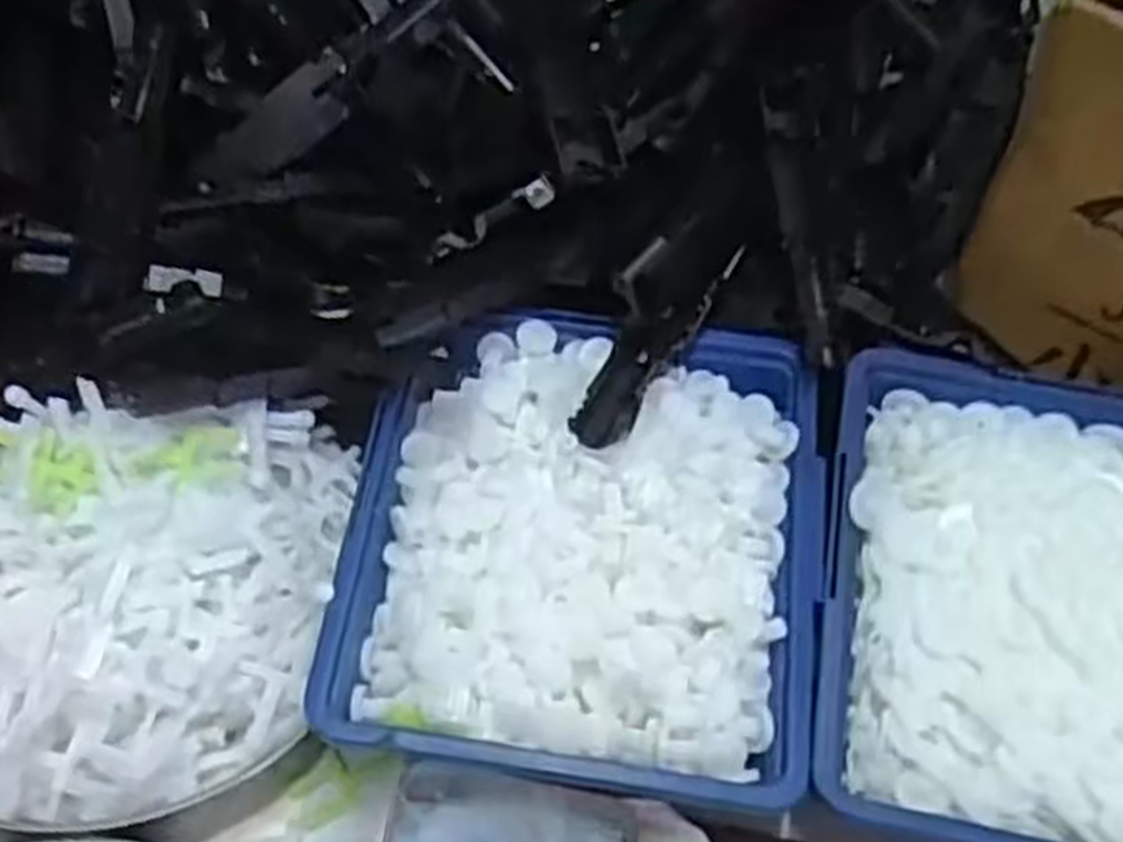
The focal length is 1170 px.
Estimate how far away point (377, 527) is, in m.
0.350
